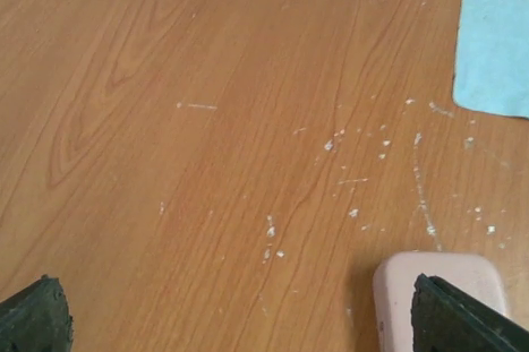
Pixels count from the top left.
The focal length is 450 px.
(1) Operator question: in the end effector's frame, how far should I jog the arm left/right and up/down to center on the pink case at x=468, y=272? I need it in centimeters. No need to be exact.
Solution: right by 14 cm; down by 10 cm
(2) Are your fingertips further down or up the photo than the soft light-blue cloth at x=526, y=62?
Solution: down
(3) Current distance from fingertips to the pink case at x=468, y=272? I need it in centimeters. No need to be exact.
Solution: 22 cm
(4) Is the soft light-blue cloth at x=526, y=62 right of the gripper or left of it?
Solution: right
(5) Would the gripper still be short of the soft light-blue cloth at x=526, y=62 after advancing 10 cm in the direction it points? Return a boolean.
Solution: true
